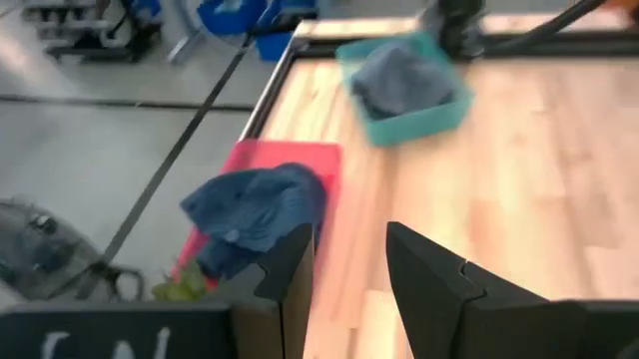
the point at [565, 92] vs the point at [191, 295] depth delta - 0.25 meters
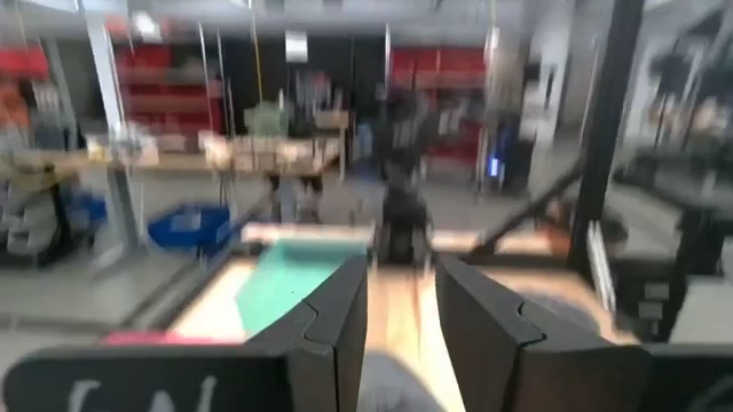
the point at [455, 184] vs the point at [386, 285] depth delta - 3.66 meters
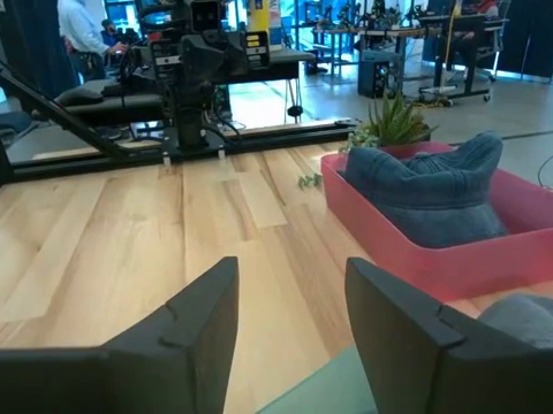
the point at [201, 140] vs the point at [383, 370] depth delta - 0.66 meters
